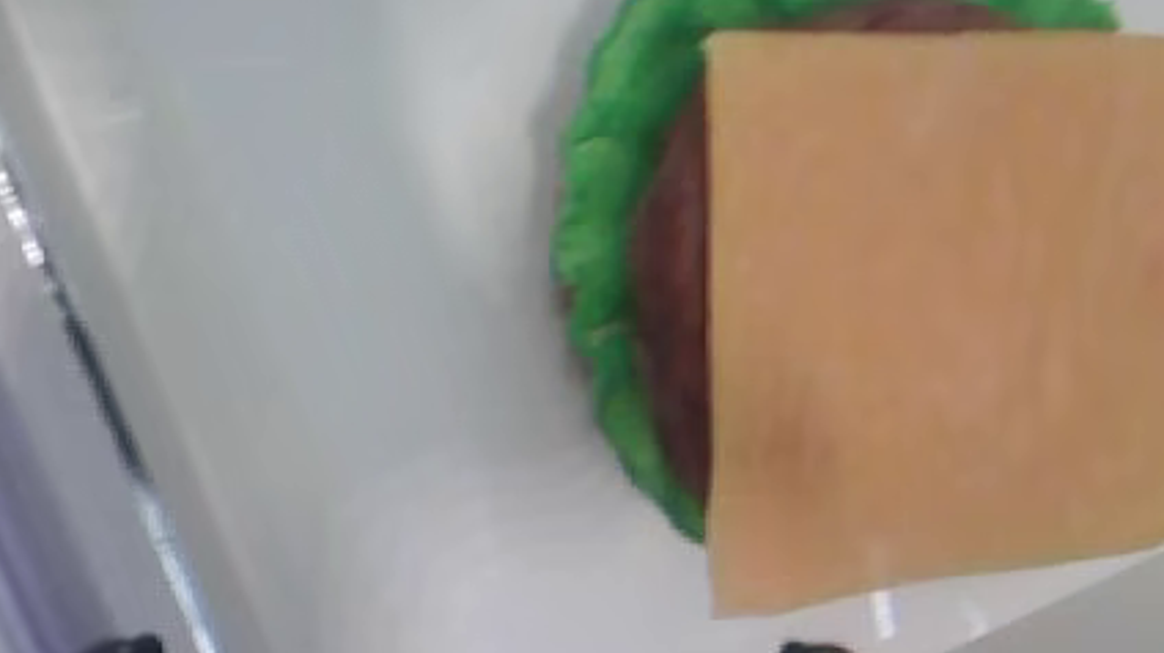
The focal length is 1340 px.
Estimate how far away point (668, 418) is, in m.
0.209
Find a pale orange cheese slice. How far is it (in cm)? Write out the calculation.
Pixel: (964, 226)
Edges: (977, 37), (977, 572)
Apparent size = 572 - 37 = 535 px
Actual size ≈ 8.2 cm
Distance from the camera = focal length × actual size / apparent size = 1340 × 8.2 / 535 = 20.5 cm
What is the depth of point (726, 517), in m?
0.197
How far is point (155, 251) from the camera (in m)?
0.214
